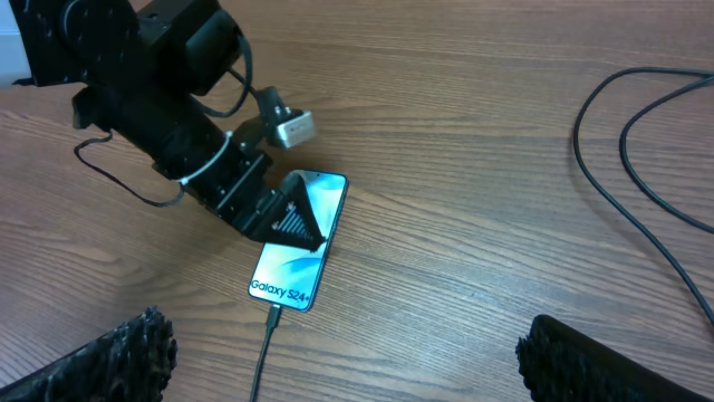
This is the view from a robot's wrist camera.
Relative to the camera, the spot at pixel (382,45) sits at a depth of 503 millimetres.
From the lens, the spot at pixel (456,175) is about 401 millimetres away.
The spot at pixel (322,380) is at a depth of 347 millimetres.
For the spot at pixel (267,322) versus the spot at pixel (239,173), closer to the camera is the spot at pixel (239,173).
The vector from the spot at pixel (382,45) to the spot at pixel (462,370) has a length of 414 millimetres.
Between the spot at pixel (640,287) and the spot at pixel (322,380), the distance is 303 millimetres.
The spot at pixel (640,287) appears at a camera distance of 320 millimetres.
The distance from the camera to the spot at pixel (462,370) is 325 millimetres.
